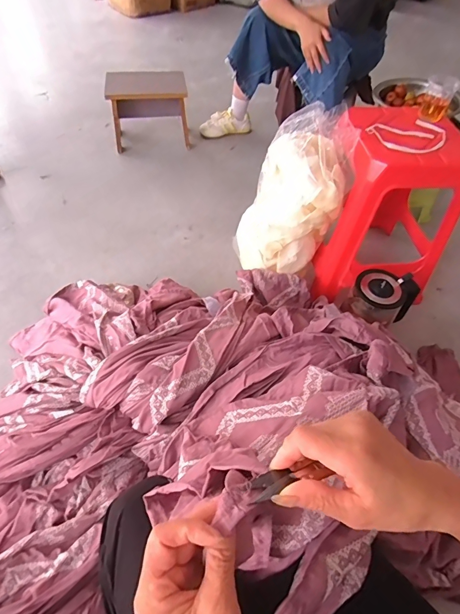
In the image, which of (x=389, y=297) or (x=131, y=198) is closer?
(x=389, y=297)

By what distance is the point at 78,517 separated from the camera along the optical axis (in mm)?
575

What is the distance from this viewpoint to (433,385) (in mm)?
658

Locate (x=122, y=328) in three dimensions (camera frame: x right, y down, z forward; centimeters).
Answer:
(-20.2, 4.1, 70.3)

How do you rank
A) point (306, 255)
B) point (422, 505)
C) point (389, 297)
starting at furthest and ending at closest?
point (306, 255)
point (389, 297)
point (422, 505)

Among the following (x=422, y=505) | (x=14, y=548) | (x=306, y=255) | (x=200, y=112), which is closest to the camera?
(x=422, y=505)

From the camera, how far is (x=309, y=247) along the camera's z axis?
956 millimetres

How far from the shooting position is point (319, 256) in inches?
39.85

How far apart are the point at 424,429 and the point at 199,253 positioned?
80.3 centimetres

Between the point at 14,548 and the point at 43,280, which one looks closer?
the point at 14,548

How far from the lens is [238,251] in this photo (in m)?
1.094

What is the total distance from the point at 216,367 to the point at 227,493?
37.4 cm

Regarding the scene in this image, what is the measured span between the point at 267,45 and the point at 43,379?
129.7cm

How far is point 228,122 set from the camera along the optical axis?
1.557 metres

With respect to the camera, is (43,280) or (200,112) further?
(200,112)

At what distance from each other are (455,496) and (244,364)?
0.390 meters

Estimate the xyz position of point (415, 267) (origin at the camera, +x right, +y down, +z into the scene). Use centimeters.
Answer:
(49.1, -10.3, 98.8)

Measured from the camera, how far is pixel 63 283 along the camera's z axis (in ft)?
3.576

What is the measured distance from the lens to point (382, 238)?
4.213 ft

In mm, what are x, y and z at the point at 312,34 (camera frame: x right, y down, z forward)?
(252, -826, 1136)

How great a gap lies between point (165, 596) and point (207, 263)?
0.975 meters

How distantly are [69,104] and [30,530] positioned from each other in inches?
68.92

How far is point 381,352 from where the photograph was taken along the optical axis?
558 millimetres
